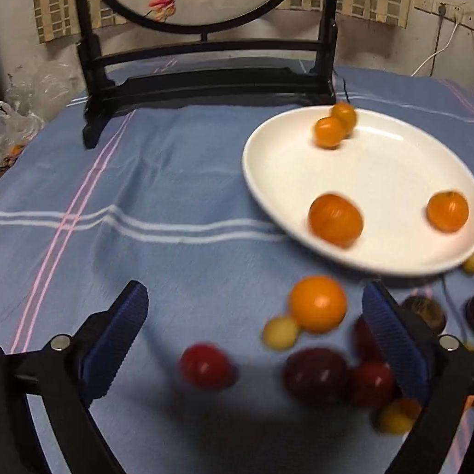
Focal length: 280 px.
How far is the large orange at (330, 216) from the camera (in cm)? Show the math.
Real size ≈ 4.3 cm
Endpoints: (310, 206), (361, 232)
Size in the image = sqrt((361 - 310)^2 + (232 - 206)^2) = 57 px
Depth = focal length * real size / size in the image = 280 * 4.3 / 57 = 21.1 cm
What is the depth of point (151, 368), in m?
0.150
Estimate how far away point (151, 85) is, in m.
0.369
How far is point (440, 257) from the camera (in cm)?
19.9
